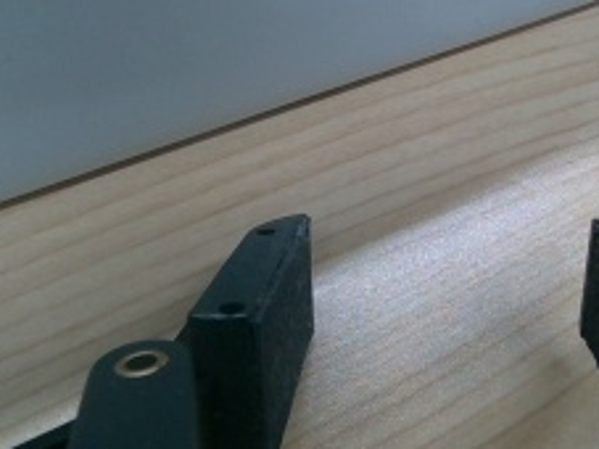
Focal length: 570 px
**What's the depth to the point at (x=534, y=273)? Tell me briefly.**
From where the picture was taken, the point at (x=534, y=273) is about 11.4 cm away.

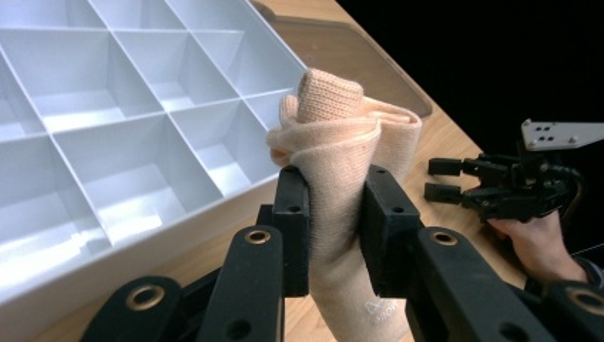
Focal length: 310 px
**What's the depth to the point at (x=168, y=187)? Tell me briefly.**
From where the picture was taken, the point at (x=168, y=187) is about 22.4 cm away.

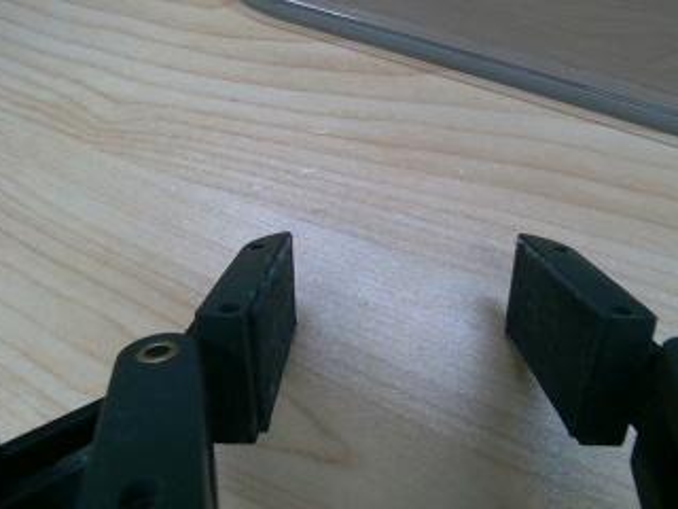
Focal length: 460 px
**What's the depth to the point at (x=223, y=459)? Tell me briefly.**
From where the picture was taken, the point at (x=223, y=459) is about 9.3 cm away.

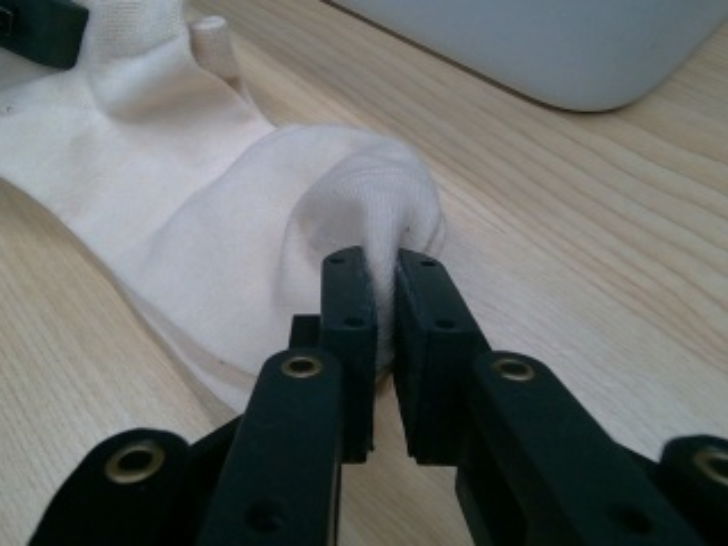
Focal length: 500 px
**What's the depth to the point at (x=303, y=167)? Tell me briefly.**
From where the picture was taken, the point at (x=303, y=167) is about 13.3 cm away.

